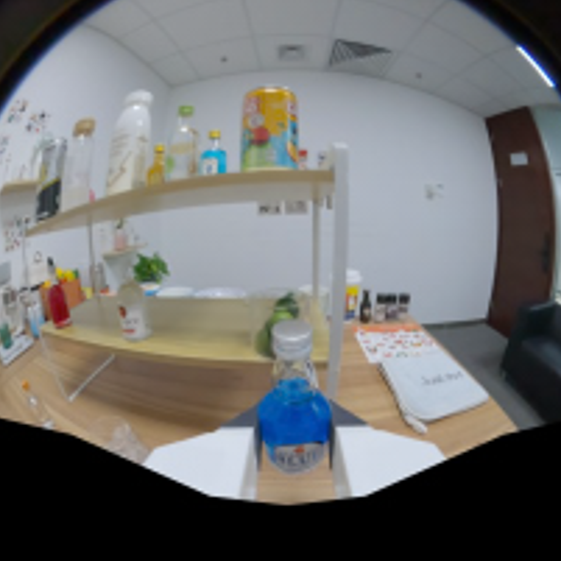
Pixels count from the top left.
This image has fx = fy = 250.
### Check if the wooden counter at x=185, y=386 is closer to camera than the printed sheet at x=397, y=344. Yes or no?
Yes

### Check if the colourful can at x=272, y=126 is closer to camera than the green plant at x=149, y=269. Yes or no?
Yes

### Check if the white post at x=339, y=266 is closer to camera than the point at x=272, y=269. Yes or no?
Yes

### Check if the point at x=470, y=313 is closer to camera than the two-level wooden shelf at x=199, y=188. Yes or no?
No

### Check if the white bottle at x=132, y=138 is closer to camera than the point at x=378, y=180. Yes or no?
Yes

